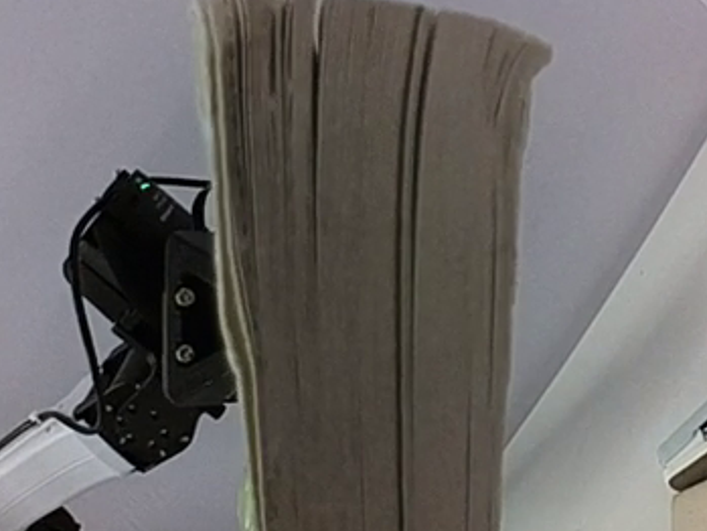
Query: Looking at this photo, is the spot at (385, 436) or the spot at (635, 284) farther from where the picture was taken? Use a full sentence.
Result: Comparing the spot at (635, 284) and the spot at (385, 436), the more distant object is the spot at (635, 284).
Query: Looking at this photo, is the pages @ (369, 305) or the spot at (13, 163) farther from where the picture was taken? Use a full sentence.
Result: Comparing the spot at (13, 163) and the pages @ (369, 305), the more distant object is the spot at (13, 163).
Query: Looking at this photo, is the spot at (67, 442) or the spot at (387, 471) farther from where the picture was taken? Use a full sentence.
Result: Comparing the spot at (387, 471) and the spot at (67, 442), the more distant object is the spot at (67, 442).
Query: Looking at this photo, is the spot at (446, 473) or the spot at (543, 266) farther from where the picture was taken? Use a full sentence.
Result: Comparing the spot at (543, 266) and the spot at (446, 473), the more distant object is the spot at (543, 266).
